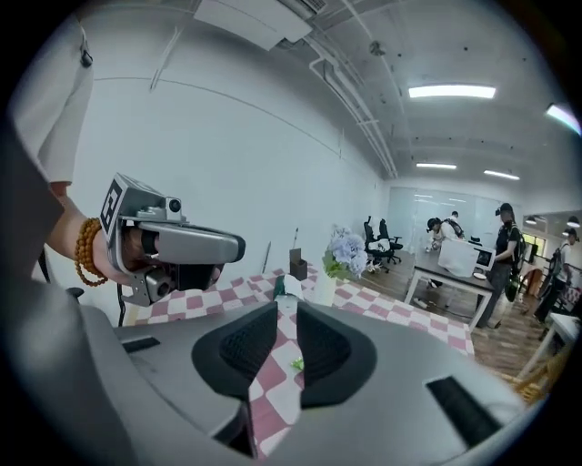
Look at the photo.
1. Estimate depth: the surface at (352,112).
154.7 cm
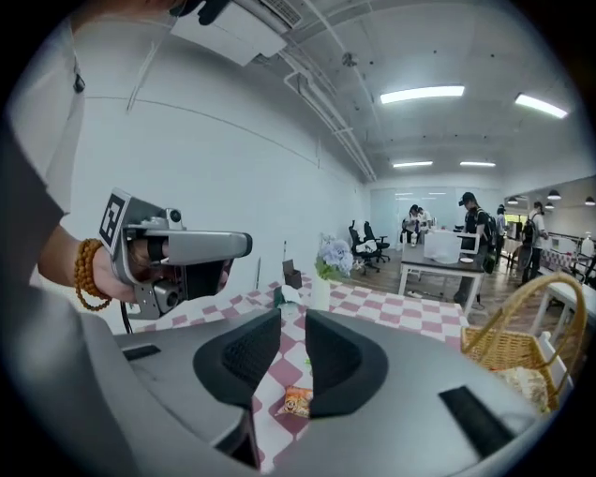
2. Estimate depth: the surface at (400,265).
280.4 cm
